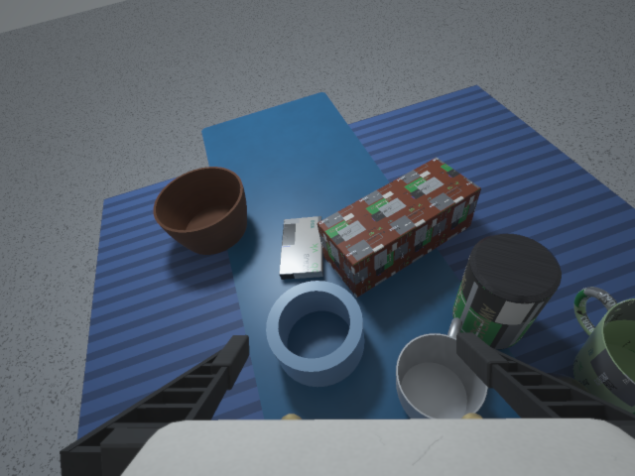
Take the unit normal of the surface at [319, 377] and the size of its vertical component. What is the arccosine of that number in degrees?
90
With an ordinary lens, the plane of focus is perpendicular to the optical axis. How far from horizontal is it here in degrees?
39
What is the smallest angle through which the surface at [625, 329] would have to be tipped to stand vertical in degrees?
6
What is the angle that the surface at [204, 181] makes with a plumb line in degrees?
9
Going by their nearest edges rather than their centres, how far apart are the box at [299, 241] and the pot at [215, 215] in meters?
0.05
